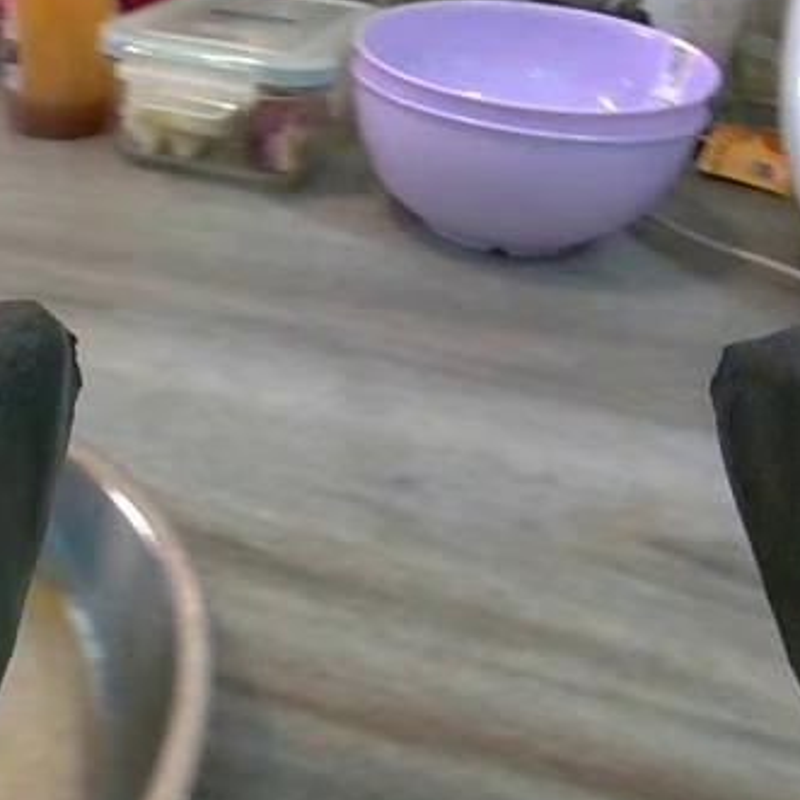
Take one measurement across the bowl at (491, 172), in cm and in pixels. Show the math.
True size ≈ 11.3 cm
Opposite edges: (367, 148), (654, 204)
Size in pixels = sqrt((654 - 367)^2 + (204 - 148)^2) = 292 px
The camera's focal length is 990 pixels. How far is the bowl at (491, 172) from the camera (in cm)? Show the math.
Depth = focal length * true size / size in pixels = 990 * 11.3 / 292 = 38.3 cm
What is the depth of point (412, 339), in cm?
33.7
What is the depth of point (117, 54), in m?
0.434
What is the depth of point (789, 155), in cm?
36.8
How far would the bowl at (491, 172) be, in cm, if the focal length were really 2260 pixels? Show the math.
Depth = focal length * true size / size in pixels = 2260 * 11.3 / 292 = 87.5 cm
